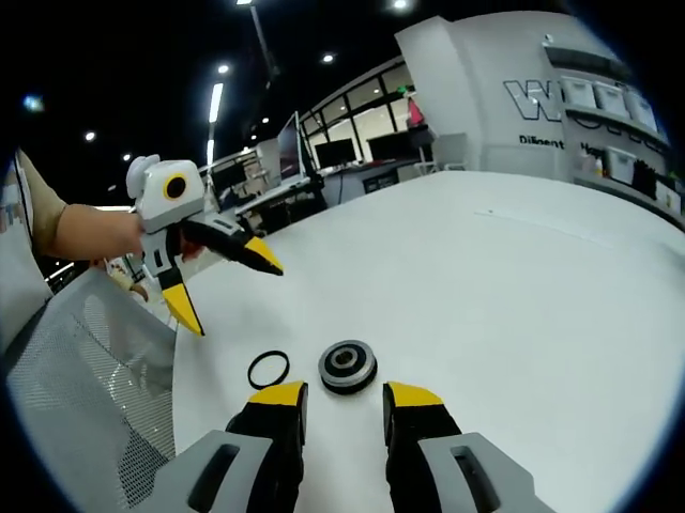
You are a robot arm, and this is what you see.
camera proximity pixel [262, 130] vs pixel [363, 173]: pixel [363, 173]
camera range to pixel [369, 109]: 3.01 meters
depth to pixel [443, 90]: 1.54 meters
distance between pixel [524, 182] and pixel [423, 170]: 1.64 meters
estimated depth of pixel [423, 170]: 2.02 meters
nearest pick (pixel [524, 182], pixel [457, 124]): pixel [524, 182]
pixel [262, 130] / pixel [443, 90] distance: 3.82 meters
